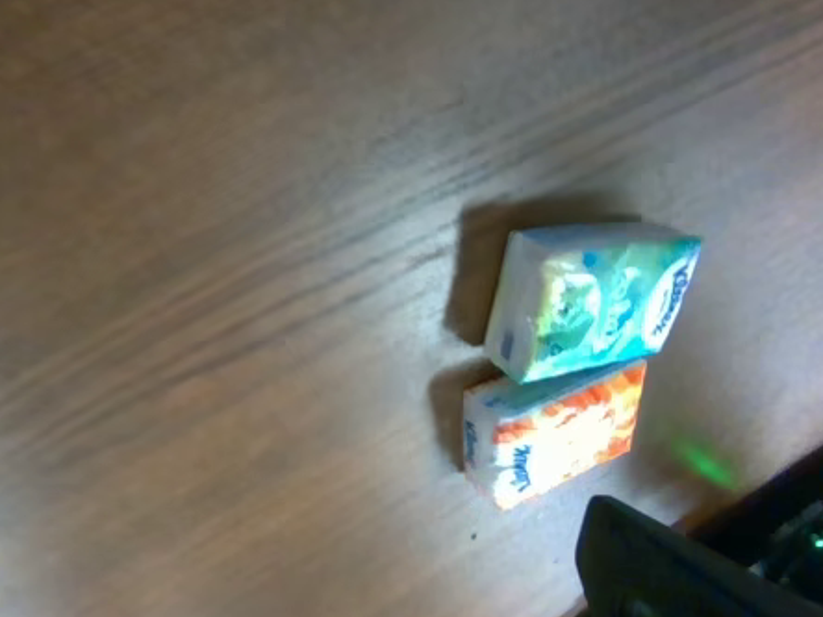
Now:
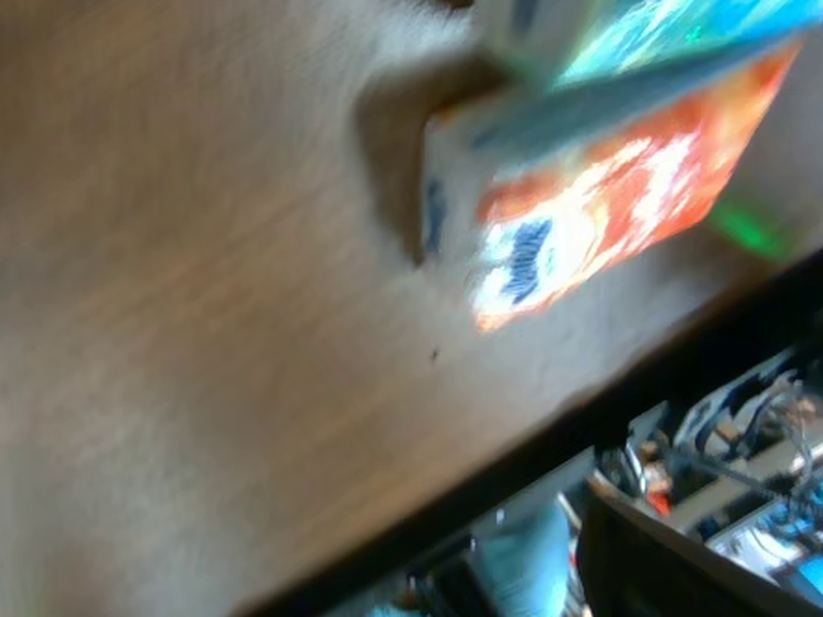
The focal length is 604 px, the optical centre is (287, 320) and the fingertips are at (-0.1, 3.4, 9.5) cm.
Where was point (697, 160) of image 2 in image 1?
[607, 416]
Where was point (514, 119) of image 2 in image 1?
[507, 394]
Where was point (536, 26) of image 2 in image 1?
[512, 355]
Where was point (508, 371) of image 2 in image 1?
[529, 557]
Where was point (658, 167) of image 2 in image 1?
[587, 419]
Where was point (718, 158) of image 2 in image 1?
[621, 416]
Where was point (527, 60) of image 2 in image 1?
[510, 368]
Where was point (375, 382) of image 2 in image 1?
[433, 552]
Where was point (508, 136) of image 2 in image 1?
[505, 401]
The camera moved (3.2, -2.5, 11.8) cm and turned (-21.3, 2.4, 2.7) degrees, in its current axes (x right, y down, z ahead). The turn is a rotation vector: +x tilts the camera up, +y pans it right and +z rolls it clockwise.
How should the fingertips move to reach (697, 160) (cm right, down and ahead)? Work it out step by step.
In image 1: (607, 416)
Lens distortion: small
With the camera's turn undone = (607, 416) rotated by (21.3, -2.4, -2.7) degrees = (578, 174)
Parallax in x = 578 - 697 = -119 px
Pixels from centre = 578 - 287 = 291 px
Depth = (focal length * move right - pixels from centre * move ahead) / parallax = (604 * 3.2 - 291 * 11.8) / (-119) = (1932.8 - 3433.8) / (-119) = -1501 / (-119) = 12.6 cm
Right of the camera ≈ 8.7 cm
Down from the camera ≈ -3.4 cm
From the fingertips = (right, down, depth) - fingertips = (8.7, -3.4, 12.6) - (-0.1, 3.4, 9.5) = (8.8, -6.8, 3.1) cm
Between the fingers? no
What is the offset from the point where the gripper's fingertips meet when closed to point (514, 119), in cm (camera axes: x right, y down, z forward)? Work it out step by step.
In image 1: (507, 394)
Lens distortion: small
With the camera's turn undone = (507, 394) rotated by (21.3, -2.4, -2.7) degrees = (482, 156)
Parallax in y = 156 - 119 = 37 px
Pixels from centre = 156 - 320 = -164 px
Depth = (focal length * move down - pixels from centre * move ahead) / parallax = (604 * (-2.5) - (-164) * 11.8) / 37 = (-1510 - (-1935.2)) / 37 = 425.2 / 37 = 11.5 cm
Right of the camera = (x - centre x) * depth / focal length = (514 - 287) * 11.5 / 604 = 4.3 cm
Down from the camera = (y - centre y) * depth / focal length = (119 - 320) * 11.5 / 604 = -3.8 cm
From the fingertips = (right, down, depth) - fingertips = (4.3, -3.8, 11.5) - (-0.1, 3.4, 9.5) = (4.4, -7.2, 2.0) cm
Between the fingers? no
